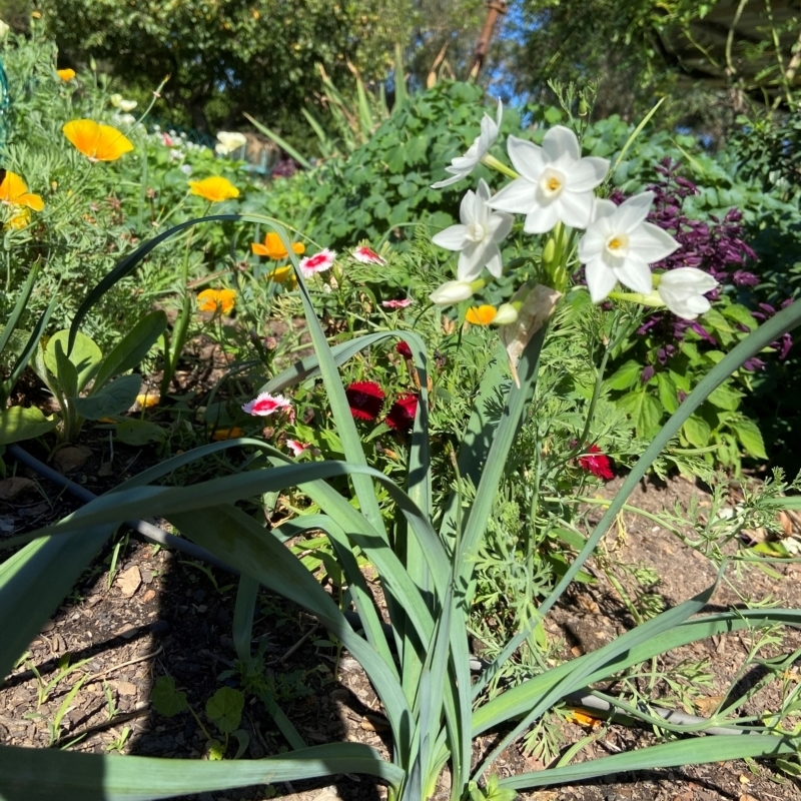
> Report the longest visible dimension of the orange california poppy near (x=97, y=140).
52 mm
> is the white narcissus flower near (x=551, y=182) over 80 mm wide
(yes/no)
no
> The white narcissus flower near (x=551, y=182) to the orange california poppy near (x=97, y=140), how far?
421 mm
> which one is more distant the orange california poppy near (x=97, y=140) or the white narcissus flower near (x=551, y=182)
the orange california poppy
